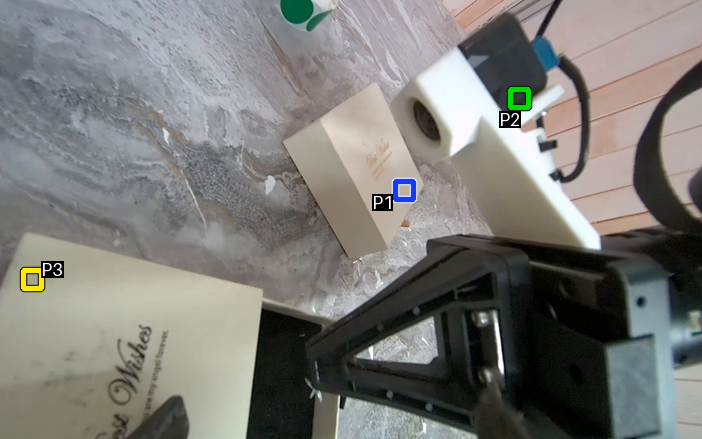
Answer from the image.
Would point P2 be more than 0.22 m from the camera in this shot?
Nope.
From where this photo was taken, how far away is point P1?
Approximately 0.249 m.
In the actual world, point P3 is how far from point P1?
Approximately 0.215 m.
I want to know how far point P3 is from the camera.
Approximately 0.078 m.
